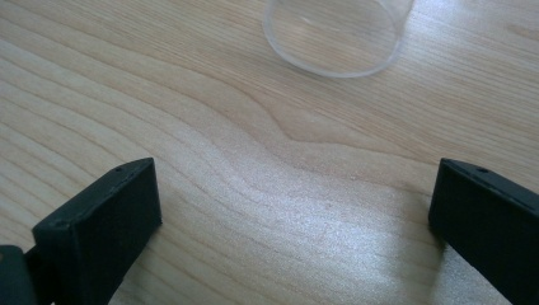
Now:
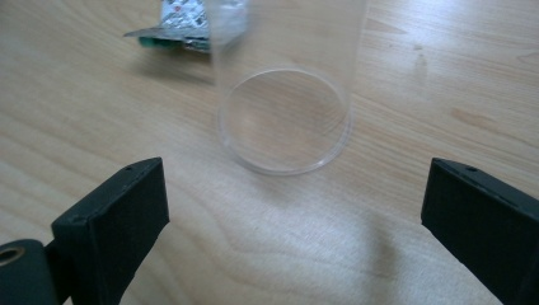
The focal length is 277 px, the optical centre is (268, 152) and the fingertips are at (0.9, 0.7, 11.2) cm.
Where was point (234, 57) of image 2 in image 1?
out of view
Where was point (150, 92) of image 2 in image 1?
out of view
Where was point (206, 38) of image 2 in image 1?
out of view
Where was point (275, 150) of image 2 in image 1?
[326, 54]
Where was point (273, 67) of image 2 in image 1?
out of view
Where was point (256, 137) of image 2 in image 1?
[305, 41]
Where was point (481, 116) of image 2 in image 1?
[537, 30]
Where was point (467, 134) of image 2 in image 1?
[524, 46]
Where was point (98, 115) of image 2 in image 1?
[135, 16]
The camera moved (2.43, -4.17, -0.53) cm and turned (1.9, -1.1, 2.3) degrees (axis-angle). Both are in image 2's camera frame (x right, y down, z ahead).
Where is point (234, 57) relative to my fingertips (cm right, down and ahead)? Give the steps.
Match in image 1: out of view, so can't triangulate
Estimated depth ≈ 16.4 cm
Right of the camera = (x - centre x) * depth / focal length = (234 - 268) * 16.4 / 277 = -2.0 cm
Down from the camera = (y - centre y) * depth / focal length = (57 - 152) * 16.4 / 277 = -5.6 cm
From the fingertips = (right, down, depth) - fingertips = (-2.0, -5.6, 16.4) - (0.9, 0.7, 11.2) = (-2.9, -6.3, 5.2) cm
Between the fingers? no
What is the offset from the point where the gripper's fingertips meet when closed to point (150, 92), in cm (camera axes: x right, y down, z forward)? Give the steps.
Match in image 1: out of view, so can't triangulate
Estimated depth ≈ 15.5 cm
Right of the camera = (x - centre x) * depth / focal length = (150 - 268) * 15.5 / 277 = -6.6 cm
Down from the camera = (y - centre y) * depth / focal length = (92 - 152) * 15.5 / 277 = -3.4 cm
From the fingertips = (right, down, depth) - fingertips = (-6.6, -3.4, 15.5) - (0.9, 0.7, 11.2) = (-7.5, -4.1, 4.3) cm
Between the fingers? no
